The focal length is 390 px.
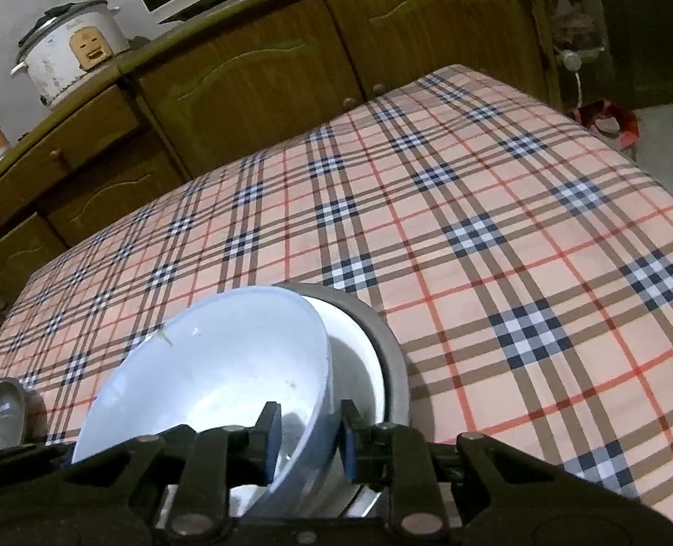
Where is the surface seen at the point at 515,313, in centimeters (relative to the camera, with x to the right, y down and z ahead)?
(11.0, 2.3, 22.3)

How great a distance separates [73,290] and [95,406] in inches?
17.20

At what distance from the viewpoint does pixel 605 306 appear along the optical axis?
200 millimetres

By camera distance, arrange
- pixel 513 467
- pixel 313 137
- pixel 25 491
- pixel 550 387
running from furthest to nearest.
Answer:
pixel 313 137 > pixel 550 387 > pixel 513 467 > pixel 25 491

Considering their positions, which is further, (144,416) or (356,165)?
(356,165)

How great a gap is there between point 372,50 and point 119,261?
1.781ft

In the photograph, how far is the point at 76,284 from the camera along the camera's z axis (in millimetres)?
495

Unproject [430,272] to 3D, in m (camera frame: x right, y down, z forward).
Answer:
(0.067, -0.001, 0.276)

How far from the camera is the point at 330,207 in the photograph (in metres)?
0.389

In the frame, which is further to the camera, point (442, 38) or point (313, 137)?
point (442, 38)

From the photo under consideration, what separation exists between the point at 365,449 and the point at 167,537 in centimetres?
5.7

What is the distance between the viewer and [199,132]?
0.694m

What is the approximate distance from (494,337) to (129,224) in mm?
565

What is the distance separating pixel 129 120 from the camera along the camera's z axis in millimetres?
644

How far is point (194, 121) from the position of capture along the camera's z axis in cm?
68.0

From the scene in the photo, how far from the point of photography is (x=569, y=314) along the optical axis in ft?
0.680

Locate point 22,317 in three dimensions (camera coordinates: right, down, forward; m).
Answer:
(-0.523, 0.060, 0.502)

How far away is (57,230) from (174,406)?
2.889ft

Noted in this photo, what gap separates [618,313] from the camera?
19.2 centimetres

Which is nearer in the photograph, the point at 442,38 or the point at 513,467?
the point at 513,467

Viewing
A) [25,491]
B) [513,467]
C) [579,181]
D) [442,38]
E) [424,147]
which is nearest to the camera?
[25,491]

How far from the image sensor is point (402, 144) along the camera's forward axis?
0.447 m

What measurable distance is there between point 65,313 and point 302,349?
45.2 cm
